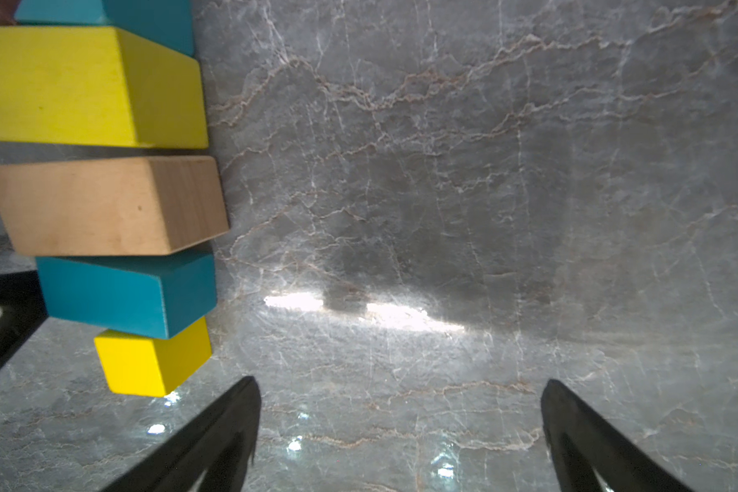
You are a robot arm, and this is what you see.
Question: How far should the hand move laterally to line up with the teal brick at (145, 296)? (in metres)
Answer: left by 0.090m

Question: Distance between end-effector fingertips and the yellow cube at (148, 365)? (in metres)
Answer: about 0.099m

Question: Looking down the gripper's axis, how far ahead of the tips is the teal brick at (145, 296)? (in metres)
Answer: about 0.017m

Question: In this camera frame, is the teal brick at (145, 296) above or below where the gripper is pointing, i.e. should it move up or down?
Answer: up

